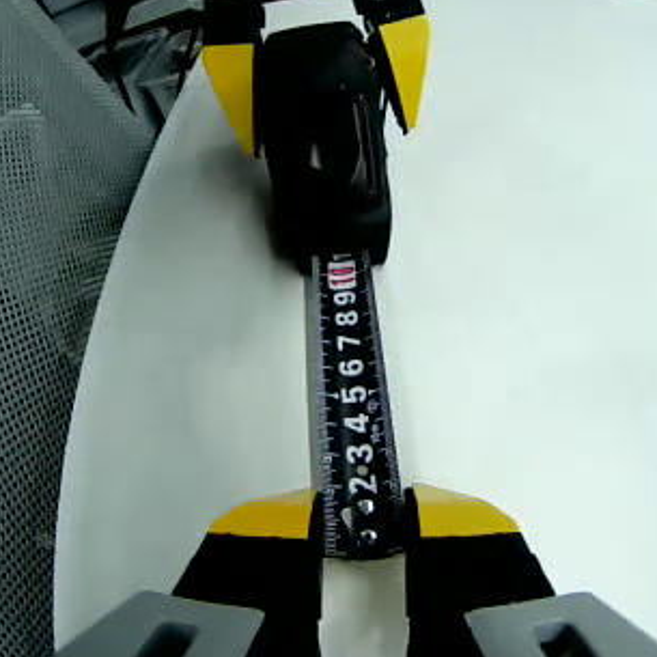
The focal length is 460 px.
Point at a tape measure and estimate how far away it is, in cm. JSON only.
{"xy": [350, 403], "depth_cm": 14.1}
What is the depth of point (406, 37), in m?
0.159
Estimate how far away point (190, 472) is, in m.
0.141
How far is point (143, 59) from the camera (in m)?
1.217
